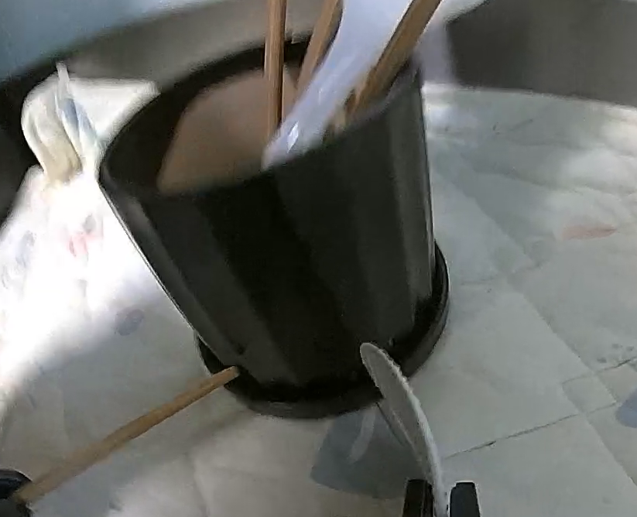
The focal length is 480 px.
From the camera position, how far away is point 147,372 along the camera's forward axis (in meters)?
0.218

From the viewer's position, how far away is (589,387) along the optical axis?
0.154 m

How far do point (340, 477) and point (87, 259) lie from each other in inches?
9.25

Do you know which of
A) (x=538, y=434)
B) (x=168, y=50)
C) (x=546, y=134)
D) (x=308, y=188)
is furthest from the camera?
(x=168, y=50)

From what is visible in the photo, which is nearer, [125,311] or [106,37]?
[125,311]

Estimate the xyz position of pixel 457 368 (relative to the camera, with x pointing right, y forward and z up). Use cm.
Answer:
(5.4, 17.6, -4.2)

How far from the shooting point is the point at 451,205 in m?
0.240

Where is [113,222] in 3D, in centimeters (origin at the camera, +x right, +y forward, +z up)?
(-14.8, 32.1, 3.2)

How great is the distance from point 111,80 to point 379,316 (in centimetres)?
31.8

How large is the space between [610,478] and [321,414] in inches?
4.35

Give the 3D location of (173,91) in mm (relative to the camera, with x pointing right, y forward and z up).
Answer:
(-58, 172, 66)

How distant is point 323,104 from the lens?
0.481 ft

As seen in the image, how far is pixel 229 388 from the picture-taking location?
0.189 metres

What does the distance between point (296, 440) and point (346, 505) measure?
3.3cm

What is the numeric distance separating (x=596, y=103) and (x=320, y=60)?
13.7cm

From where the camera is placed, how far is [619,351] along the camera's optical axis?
15.9 centimetres

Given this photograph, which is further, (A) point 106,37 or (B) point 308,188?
(A) point 106,37

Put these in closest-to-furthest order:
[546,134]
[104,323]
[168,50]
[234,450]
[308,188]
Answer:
[308,188]
[234,450]
[546,134]
[104,323]
[168,50]

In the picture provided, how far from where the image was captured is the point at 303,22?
248 mm

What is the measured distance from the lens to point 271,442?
0.176 metres

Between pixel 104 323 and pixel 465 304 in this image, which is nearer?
pixel 465 304

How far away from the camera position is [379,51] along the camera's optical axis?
0.137 m

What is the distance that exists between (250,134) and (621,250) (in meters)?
0.174
